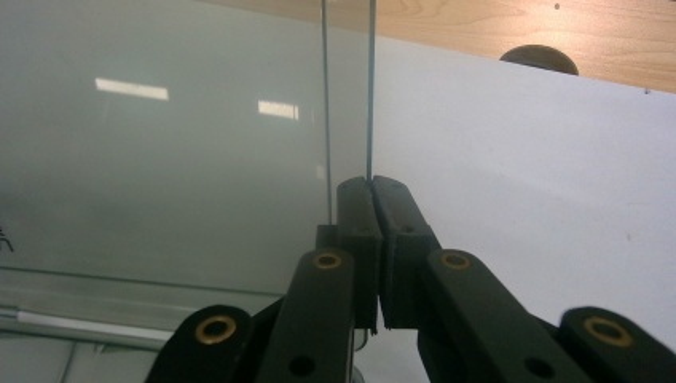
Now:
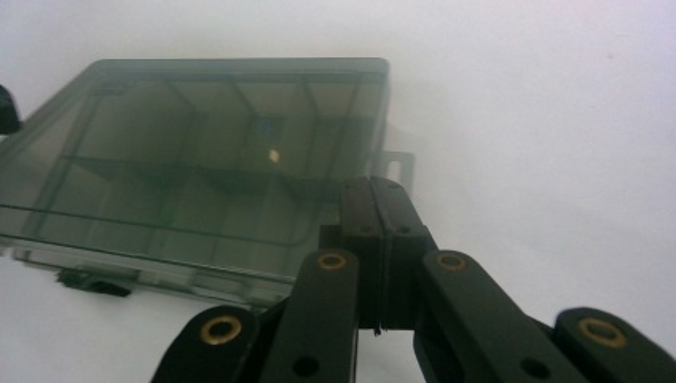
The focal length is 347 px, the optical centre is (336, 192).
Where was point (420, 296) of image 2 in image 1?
on the gripper
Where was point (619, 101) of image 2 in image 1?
[659, 308]
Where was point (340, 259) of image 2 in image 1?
on the gripper
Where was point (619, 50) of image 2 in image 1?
[636, 224]
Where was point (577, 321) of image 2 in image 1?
on the gripper
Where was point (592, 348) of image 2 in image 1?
on the gripper
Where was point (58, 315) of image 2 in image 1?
out of view
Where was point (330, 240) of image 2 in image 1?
on the gripper
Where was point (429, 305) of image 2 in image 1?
on the gripper
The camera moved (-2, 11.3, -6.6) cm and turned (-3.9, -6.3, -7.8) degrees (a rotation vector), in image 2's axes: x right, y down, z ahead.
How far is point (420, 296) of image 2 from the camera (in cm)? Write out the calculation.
In image 1: it moves with the camera, so can't triangulate
Depth by eye ≈ 7.6 cm
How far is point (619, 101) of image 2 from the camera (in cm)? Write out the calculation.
In image 1: (659, 308)
Lens distortion: small
With the camera's turn undone = (659, 308) rotated by (3.9, 6.3, 7.8) degrees = (708, 343)
Shift in y = 343 − 101 = 242 px
Pixels from centre = 343 − 192 = 151 px
Depth = (focal length × move down − pixels from centre × move ahead) / shift = (347 × 11.3 − 151 × (-6.6)) / 242 = (3921.1 − (-996.6)) / 242 = 4917.7 / 242 = 20.3 cm
